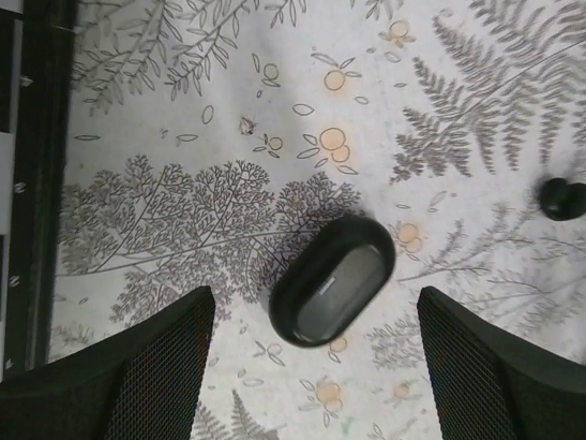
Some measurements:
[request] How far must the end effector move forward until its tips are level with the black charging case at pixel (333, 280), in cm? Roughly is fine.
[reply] The black charging case at pixel (333, 280) is 3 centimeters ahead.
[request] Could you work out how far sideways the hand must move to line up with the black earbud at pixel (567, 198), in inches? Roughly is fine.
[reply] Approximately 5 inches right.
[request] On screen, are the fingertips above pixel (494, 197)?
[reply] No.
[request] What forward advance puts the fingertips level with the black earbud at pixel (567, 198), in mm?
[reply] 80 millimeters more.
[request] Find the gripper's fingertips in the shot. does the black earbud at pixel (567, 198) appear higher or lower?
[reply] The black earbud at pixel (567, 198) is higher in the shot.
